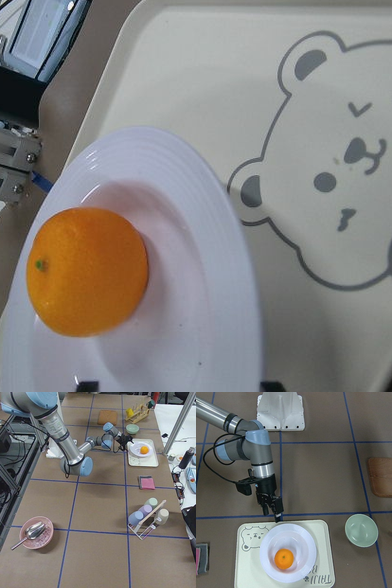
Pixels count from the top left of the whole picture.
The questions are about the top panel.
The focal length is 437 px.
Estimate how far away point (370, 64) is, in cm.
19.8
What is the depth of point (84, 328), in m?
0.20
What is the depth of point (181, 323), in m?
0.20
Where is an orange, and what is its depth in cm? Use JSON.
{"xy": [87, 270], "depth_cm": 19.8}
